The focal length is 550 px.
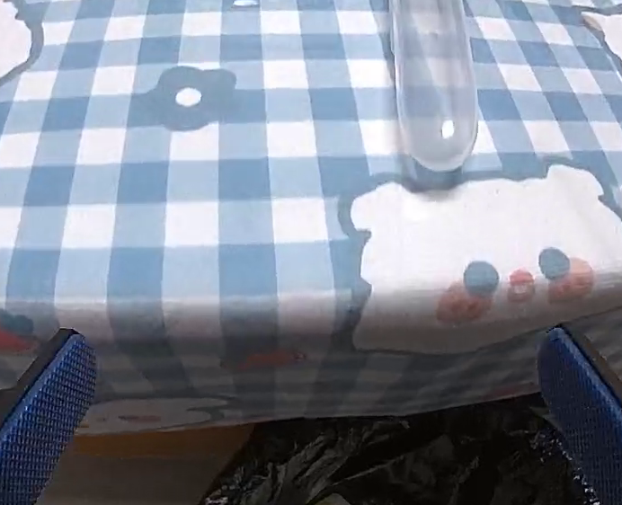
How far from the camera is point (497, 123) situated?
0.179 metres

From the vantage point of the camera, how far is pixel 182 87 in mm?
176

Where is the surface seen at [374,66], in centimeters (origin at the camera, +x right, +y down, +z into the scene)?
(2.3, -6.5, 18.8)

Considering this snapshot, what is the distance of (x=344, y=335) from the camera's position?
0.154 meters

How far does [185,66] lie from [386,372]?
126 millimetres

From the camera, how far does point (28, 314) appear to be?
0.136 m

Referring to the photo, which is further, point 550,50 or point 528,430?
point 528,430

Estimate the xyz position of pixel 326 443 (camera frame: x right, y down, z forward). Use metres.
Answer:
(0.010, 0.126, 0.350)

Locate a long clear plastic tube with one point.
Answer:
(428, 16)

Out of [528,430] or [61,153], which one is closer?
[61,153]

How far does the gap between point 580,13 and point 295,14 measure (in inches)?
5.40

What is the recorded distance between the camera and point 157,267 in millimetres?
144

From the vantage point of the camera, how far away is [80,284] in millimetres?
139

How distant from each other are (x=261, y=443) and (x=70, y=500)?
0.340 metres

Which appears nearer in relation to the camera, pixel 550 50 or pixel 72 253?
pixel 72 253

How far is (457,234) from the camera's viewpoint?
0.156 meters

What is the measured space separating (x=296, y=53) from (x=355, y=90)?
27 mm

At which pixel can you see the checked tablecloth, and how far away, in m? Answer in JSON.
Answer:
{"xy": [104, 61], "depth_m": 0.180}

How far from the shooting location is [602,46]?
0.690 ft
